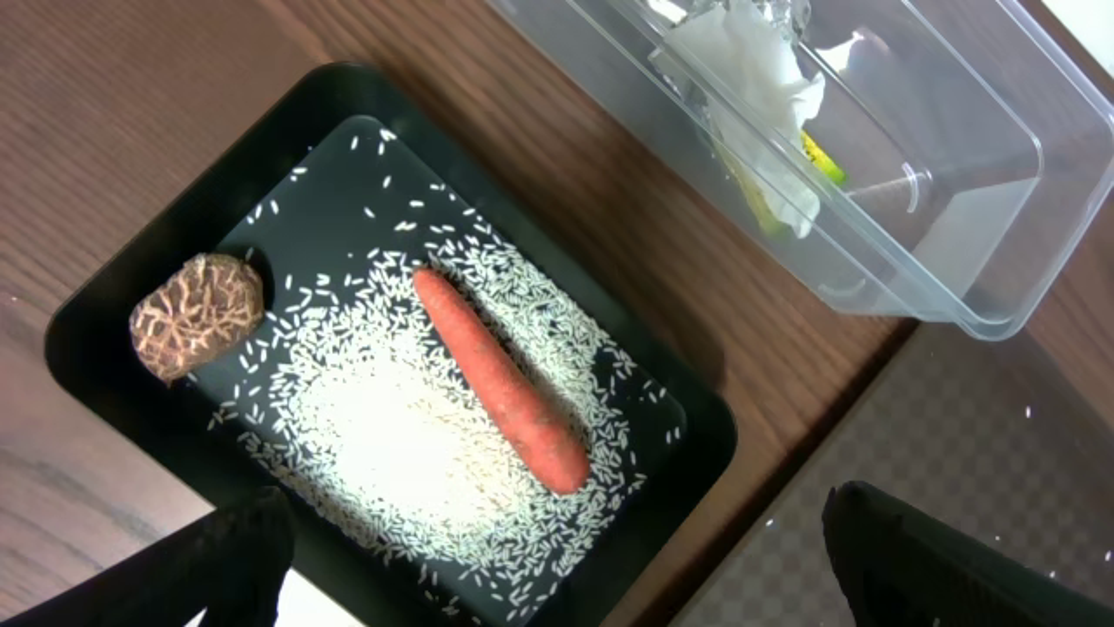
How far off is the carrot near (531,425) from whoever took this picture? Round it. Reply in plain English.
The carrot near (531,425) has a depth from the camera of 28 centimeters.

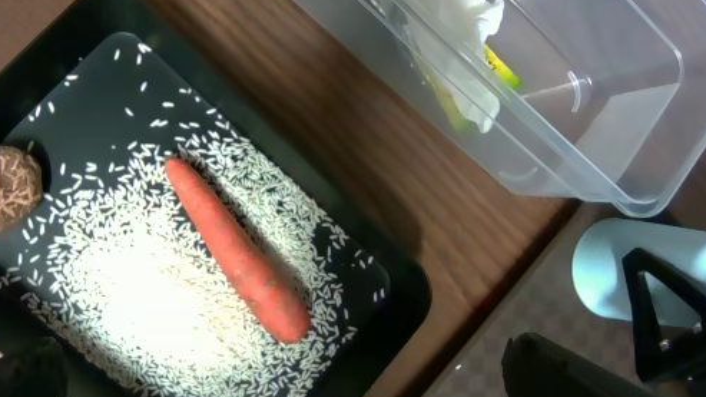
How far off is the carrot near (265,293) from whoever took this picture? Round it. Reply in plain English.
The carrot near (265,293) has a depth from the camera of 28 centimeters.

